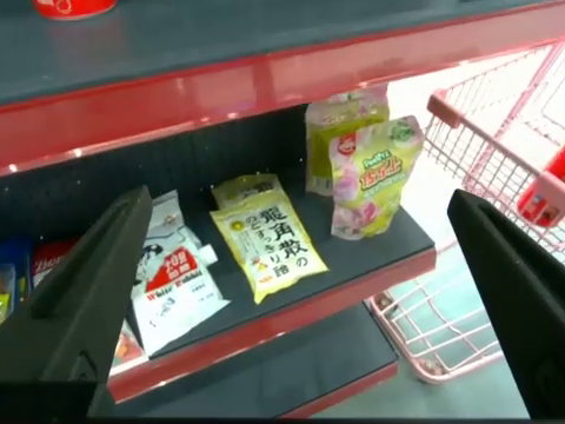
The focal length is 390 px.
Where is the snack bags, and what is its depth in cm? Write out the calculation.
Pixel: (268, 236)
Edges: (234, 258), (300, 225)
Apparent span = √((300 − 234)² + (258 − 225)²) = 74 px
Physical span ≈ 13.0 cm
Distance = focal length × physical span ÷ apparent span = 390 × 13.0 ÷ 74 = 68.5 cm
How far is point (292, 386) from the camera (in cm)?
90.3
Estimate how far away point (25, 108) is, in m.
0.238
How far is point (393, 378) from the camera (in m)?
1.029
